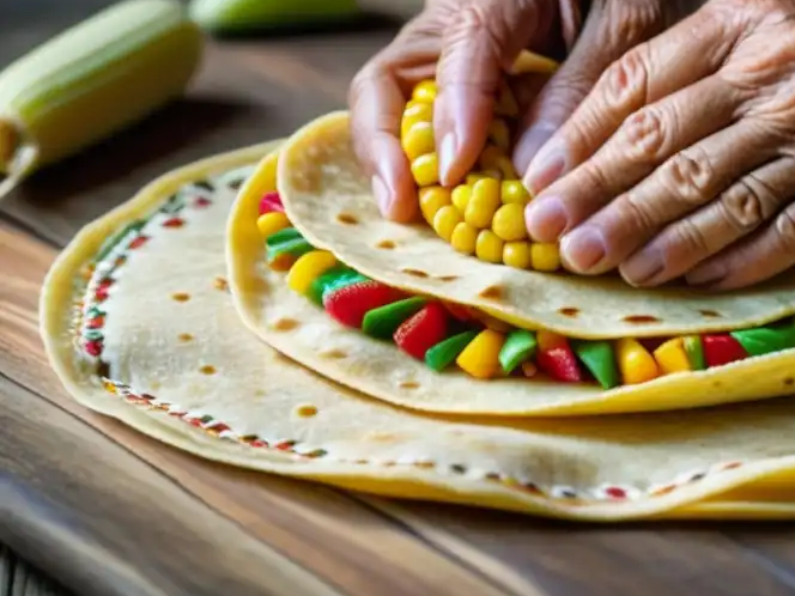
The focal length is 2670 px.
Work out how far the red pepper piece located at (358, 300) is from the camera's viewpoint. Answer: about 0.802 metres
If you stretched a string from the husked corn cob located at (481, 190) straight to the red pepper piece located at (358, 300), how long would it be? Answer: about 0.052 metres
Need depth of point (414, 363) from the camera. Answer: about 0.791 metres
What depth does the camera see the husked corn cob located at (481, 190) at? Answer: about 0.820 metres
